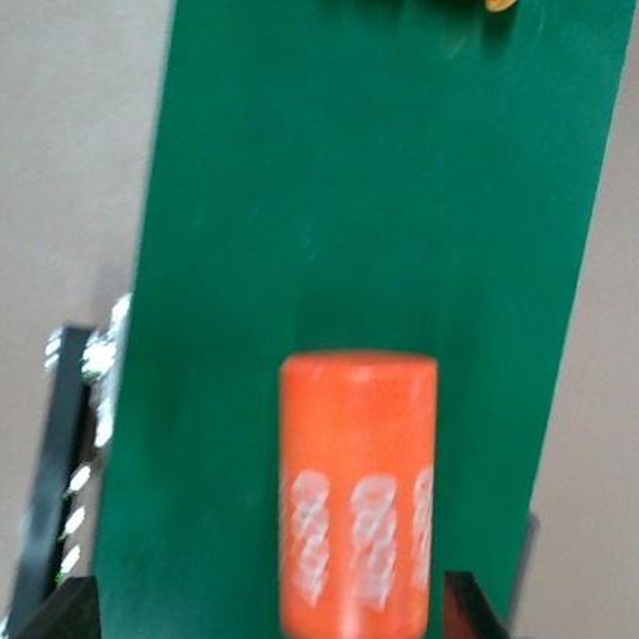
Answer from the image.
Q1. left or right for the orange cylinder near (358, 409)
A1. right

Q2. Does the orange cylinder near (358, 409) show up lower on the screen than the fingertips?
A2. no

